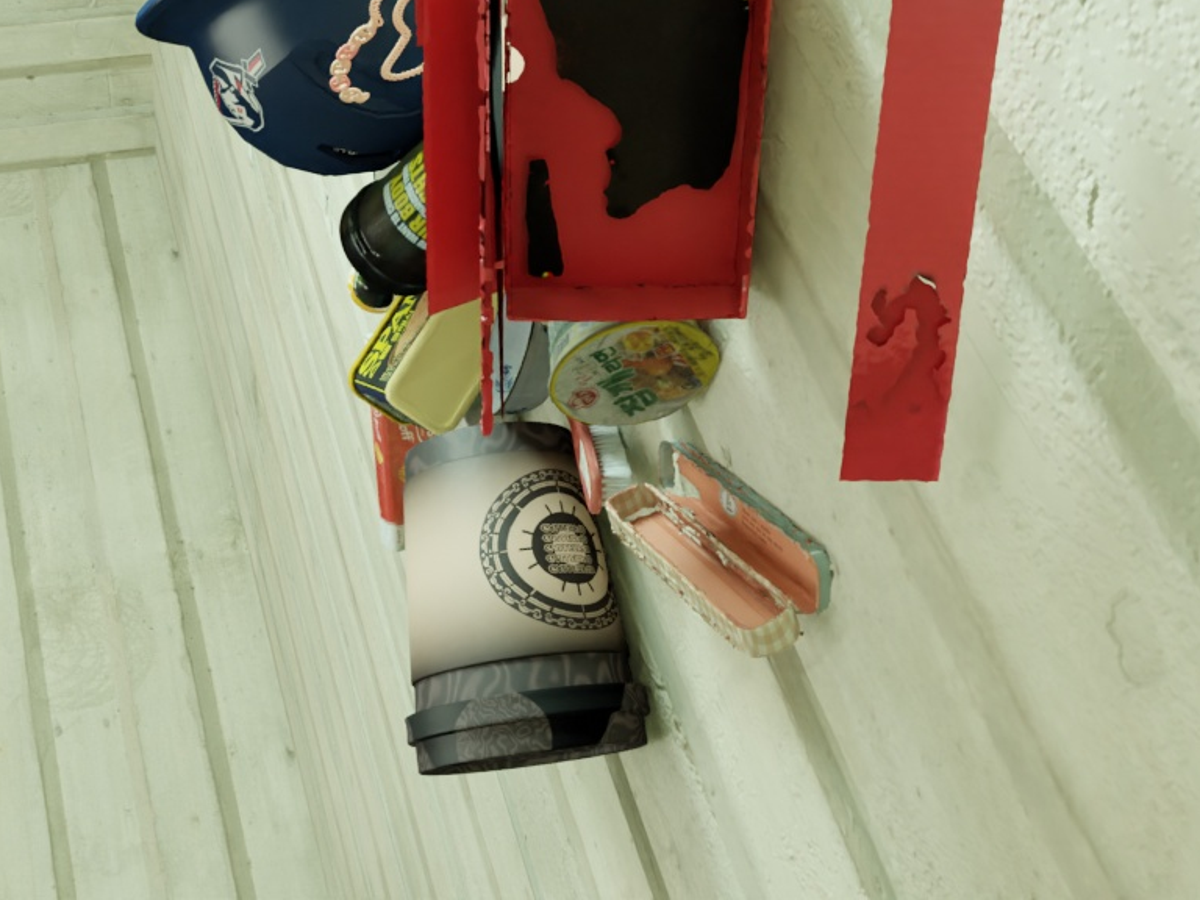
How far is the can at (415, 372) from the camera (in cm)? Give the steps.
Endpoints: (426, 294), (426, 430)
Physical size ≈ 11.0 cm
Size in pixels = 430 − 294 = 136 px
Focal length ≈ 1430 px
Depth = focal length × physical size ÷ size in pixels = 1430 × 11.0 ÷ 136 = 115.7 cm
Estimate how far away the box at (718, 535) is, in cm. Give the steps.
Endpoints: (618, 492), (793, 645)
Physical size ≈ 13.3 cm
Size in pixels = √((793 − 618)² + (645 − 492)²) = 232 px
Depth = focal length × physical size ÷ size in pixels = 1430 × 13.3 ÷ 232 = 82.0 cm
